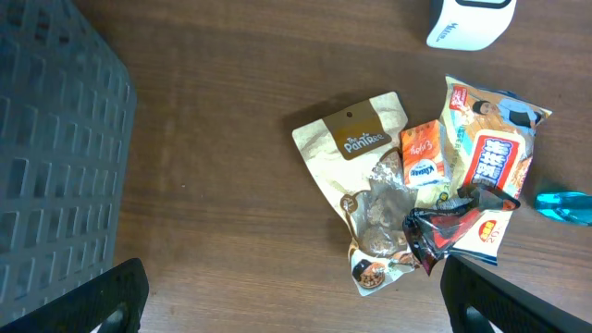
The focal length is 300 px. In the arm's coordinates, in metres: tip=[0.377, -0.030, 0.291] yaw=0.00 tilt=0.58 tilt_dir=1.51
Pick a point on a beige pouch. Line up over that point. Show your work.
Beige pouch: pixel (356, 147)
Where the gripper would land: (286, 221)
Gap right in the image ≈ 0.085 m
Gap up in the image ≈ 0.092 m
Image right, in the arm's axes = (cos(yaw), sin(yaw)) = (cos(0.00), sin(0.00)) = (1.000, 0.000)
Image up, in the arm's axes = (-sin(yaw), cos(yaw)) = (0.000, 1.000)
Move = gap right * image right + gap up * image up = 0.085 * (1.000, 0.000) + 0.092 * (0.000, 1.000) = (0.085, 0.092) m
Goal = tip + move = (0.377, -0.030) + (0.085, 0.092) = (0.462, 0.062) m
Length of the move = sqrt(0.085^2 + 0.092^2) = 0.125 m
Lined up to begin with (within 0.02 m)? 0.125 >= 0.02, so no
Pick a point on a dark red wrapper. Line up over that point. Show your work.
Dark red wrapper: pixel (442, 230)
Where the gripper would land: (286, 221)
Gap right in the image ≈ 0.179 m
Gap up in the image ≈ -0.007 m
Image right, in the arm's axes = (cos(yaw), sin(yaw)) = (cos(0.00), sin(0.00)) = (1.000, 0.000)
Image up, in the arm's axes = (-sin(yaw), cos(yaw)) = (0.000, 1.000)
Move = gap right * image right + gap up * image up = 0.179 * (1.000, 0.000) + (-0.007) * (0.000, 1.000) = (0.179, -0.007) m
Goal = tip + move = (0.377, -0.030) + (0.179, -0.007) = (0.556, -0.037) m
Length of the move = sqrt(0.179^2 + (-0.007)^2) = 0.179 m
Lined up to begin with (within 0.02 m)? 0.179 >= 0.02, so no
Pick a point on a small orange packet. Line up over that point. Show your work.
Small orange packet: pixel (425, 154)
Where the gripper would land: (286, 221)
Gap right in the image ≈ 0.163 m
Gap up in the image ≈ 0.081 m
Image right, in the arm's axes = (cos(yaw), sin(yaw)) = (cos(0.00), sin(0.00)) = (1.000, 0.000)
Image up, in the arm's axes = (-sin(yaw), cos(yaw)) = (0.000, 1.000)
Move = gap right * image right + gap up * image up = 0.163 * (1.000, 0.000) + 0.081 * (0.000, 1.000) = (0.163, 0.081) m
Goal = tip + move = (0.377, -0.030) + (0.163, 0.081) = (0.540, 0.051) m
Length of the move = sqrt(0.163^2 + 0.081^2) = 0.182 m
Lined up to begin with (within 0.02 m)? 0.182 >= 0.02, so no
